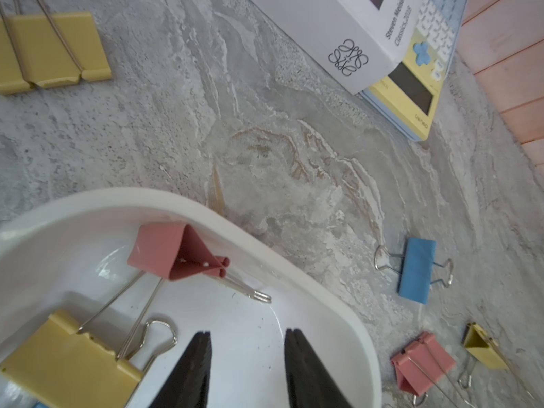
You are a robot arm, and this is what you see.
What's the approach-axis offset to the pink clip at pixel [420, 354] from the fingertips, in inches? 2.3 in.
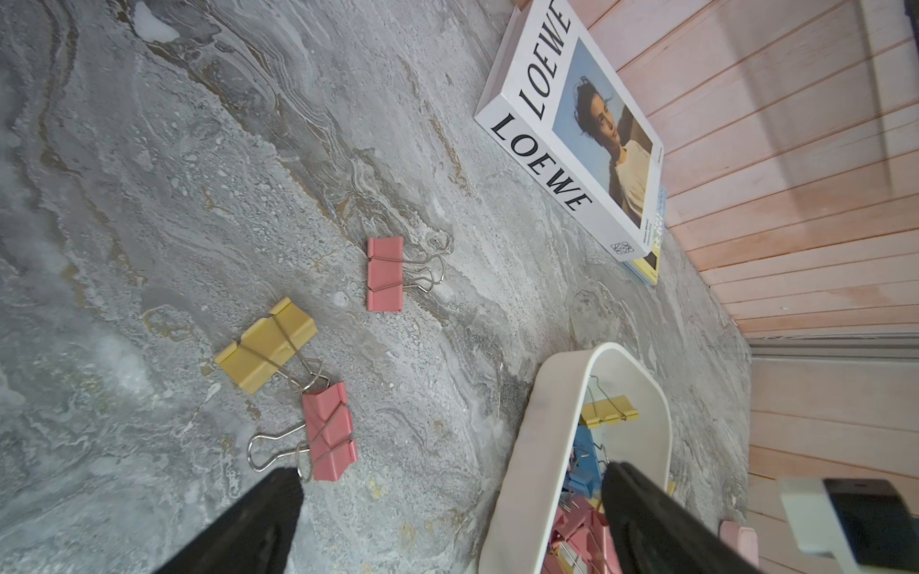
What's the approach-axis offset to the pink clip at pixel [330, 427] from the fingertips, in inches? 3.1 in.
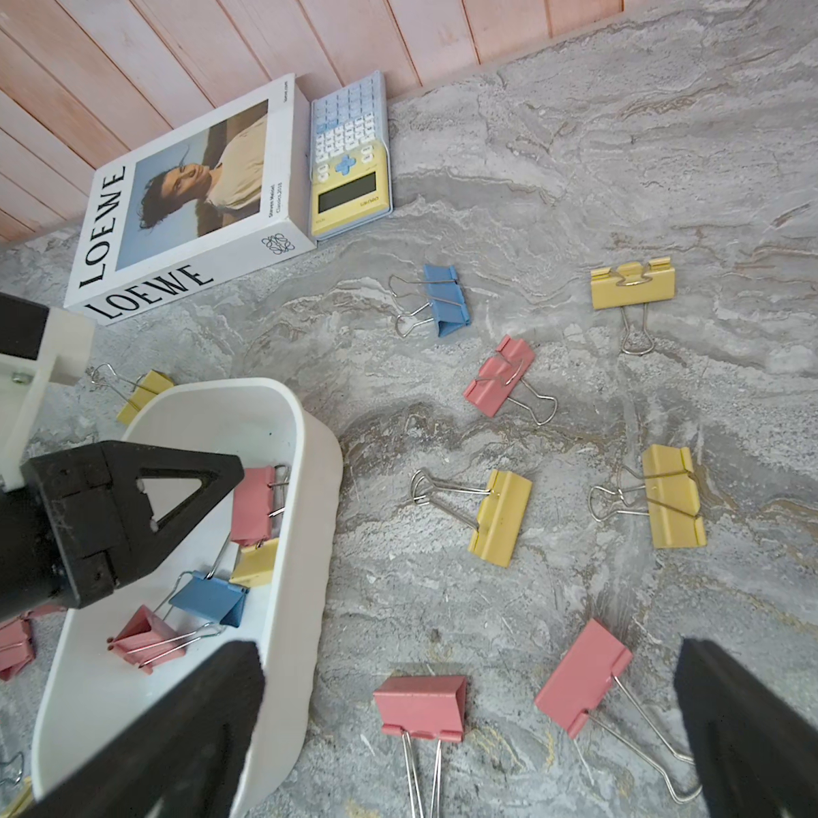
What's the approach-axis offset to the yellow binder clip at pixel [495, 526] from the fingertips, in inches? 5.8 in.
